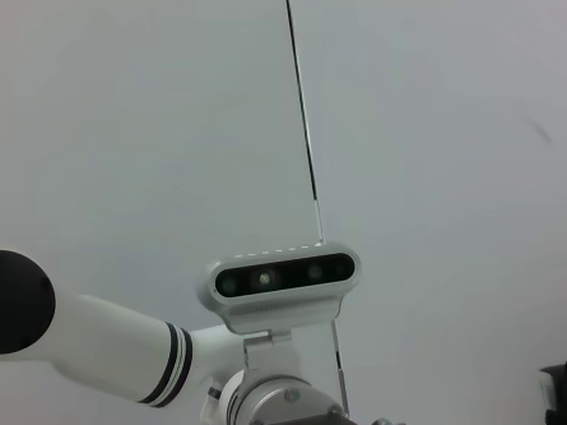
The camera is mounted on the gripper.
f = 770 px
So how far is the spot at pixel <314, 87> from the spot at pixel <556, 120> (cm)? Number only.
23.8
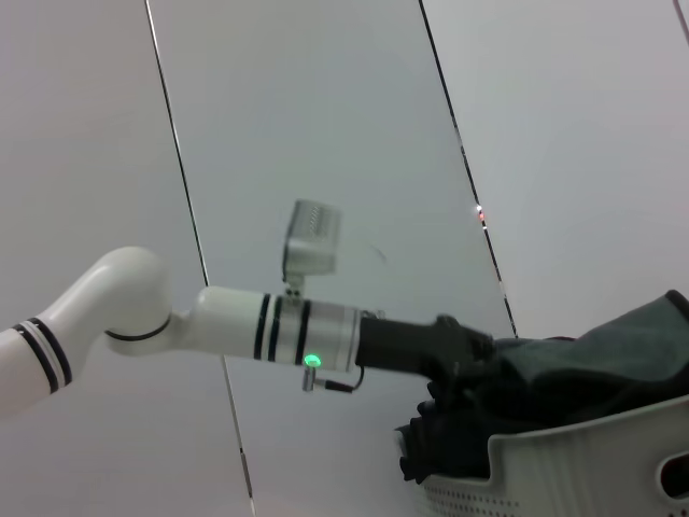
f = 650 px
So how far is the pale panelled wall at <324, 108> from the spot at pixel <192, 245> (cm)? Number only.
26.6
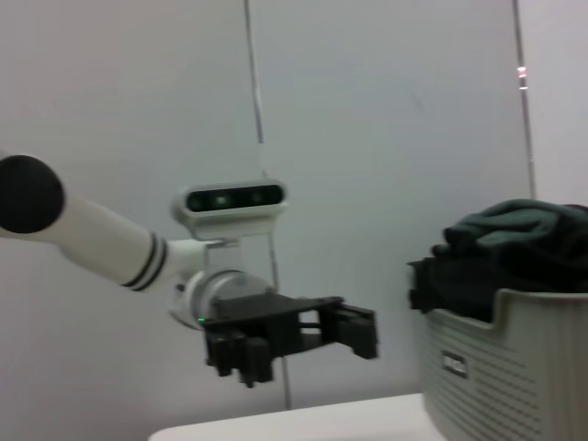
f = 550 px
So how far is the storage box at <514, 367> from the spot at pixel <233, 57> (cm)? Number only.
52.6
